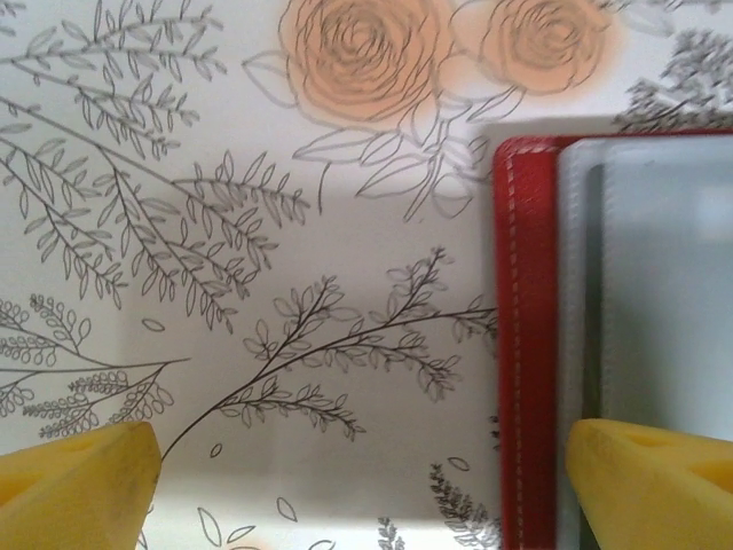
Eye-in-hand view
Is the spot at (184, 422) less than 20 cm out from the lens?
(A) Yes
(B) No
A
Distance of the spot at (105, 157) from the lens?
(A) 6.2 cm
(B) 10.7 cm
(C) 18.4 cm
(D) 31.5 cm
B
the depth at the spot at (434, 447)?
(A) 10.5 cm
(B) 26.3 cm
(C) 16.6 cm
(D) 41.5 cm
A
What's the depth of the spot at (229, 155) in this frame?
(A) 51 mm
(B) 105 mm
B
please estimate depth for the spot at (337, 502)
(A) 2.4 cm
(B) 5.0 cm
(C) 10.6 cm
C
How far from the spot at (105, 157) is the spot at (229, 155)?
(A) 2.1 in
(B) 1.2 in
B
